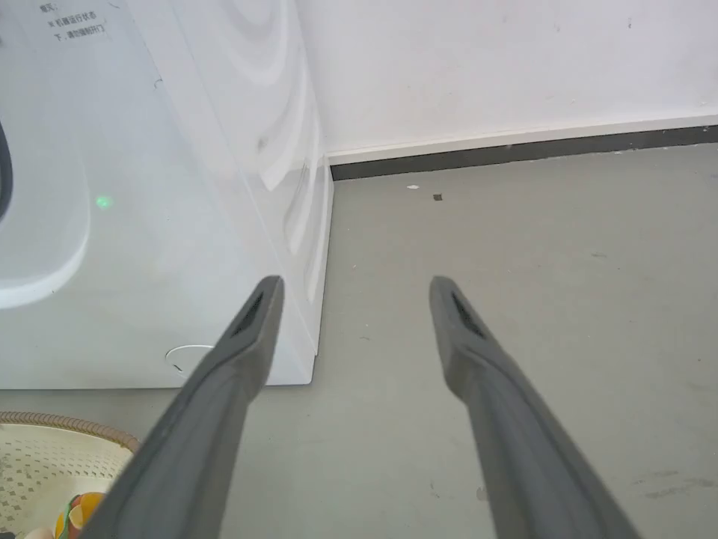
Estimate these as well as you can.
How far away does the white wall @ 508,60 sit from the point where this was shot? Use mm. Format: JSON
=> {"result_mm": 661}
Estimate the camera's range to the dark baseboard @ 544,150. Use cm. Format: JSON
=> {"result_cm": 78.7}
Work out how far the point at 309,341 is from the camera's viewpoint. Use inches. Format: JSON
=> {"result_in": 19.1}
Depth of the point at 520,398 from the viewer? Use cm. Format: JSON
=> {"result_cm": 7.2}
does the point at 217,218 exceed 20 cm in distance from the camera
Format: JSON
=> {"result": true}
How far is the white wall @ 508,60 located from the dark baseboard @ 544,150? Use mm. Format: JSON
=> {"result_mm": 217}
